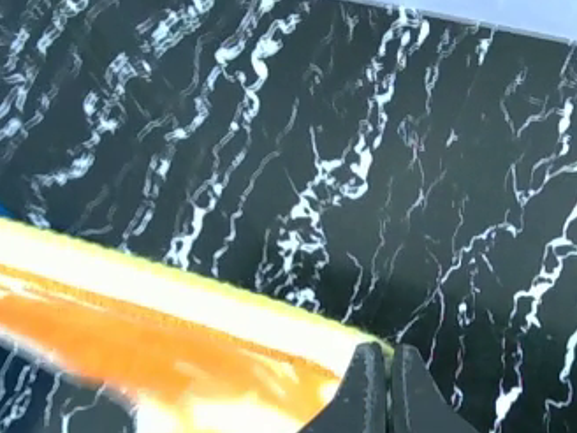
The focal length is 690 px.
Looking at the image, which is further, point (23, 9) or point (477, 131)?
point (23, 9)

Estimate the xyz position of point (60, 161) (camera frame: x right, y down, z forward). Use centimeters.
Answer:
(-22.7, -5.4, 74.6)

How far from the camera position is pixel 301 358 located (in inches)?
6.38

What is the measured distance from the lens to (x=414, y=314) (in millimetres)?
558

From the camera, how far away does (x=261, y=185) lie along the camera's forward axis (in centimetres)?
66.0

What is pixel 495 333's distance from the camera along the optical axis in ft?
1.738

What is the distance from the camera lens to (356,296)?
58.1cm

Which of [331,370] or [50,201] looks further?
[50,201]

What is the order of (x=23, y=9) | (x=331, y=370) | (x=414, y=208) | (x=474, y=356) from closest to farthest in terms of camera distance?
1. (x=331, y=370)
2. (x=474, y=356)
3. (x=414, y=208)
4. (x=23, y=9)

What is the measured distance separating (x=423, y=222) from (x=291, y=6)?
11.68 inches

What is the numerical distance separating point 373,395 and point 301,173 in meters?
0.547

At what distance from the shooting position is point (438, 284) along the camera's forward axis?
563mm

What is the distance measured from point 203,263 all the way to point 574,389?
340 millimetres

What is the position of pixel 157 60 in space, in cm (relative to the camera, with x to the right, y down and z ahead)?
(-13.4, -16.2, 76.9)

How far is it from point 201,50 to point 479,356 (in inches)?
17.19

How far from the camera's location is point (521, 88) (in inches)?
24.53

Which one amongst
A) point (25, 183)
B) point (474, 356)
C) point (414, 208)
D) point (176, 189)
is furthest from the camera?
point (25, 183)

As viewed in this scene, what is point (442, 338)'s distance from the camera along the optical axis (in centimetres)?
54.2

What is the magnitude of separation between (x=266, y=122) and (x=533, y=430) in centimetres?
38.1

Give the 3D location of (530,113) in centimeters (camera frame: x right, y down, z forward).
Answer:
(21.9, -9.4, 60.9)

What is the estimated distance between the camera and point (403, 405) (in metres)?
0.103

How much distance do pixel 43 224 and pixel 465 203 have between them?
41.0cm

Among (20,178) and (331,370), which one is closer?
(331,370)
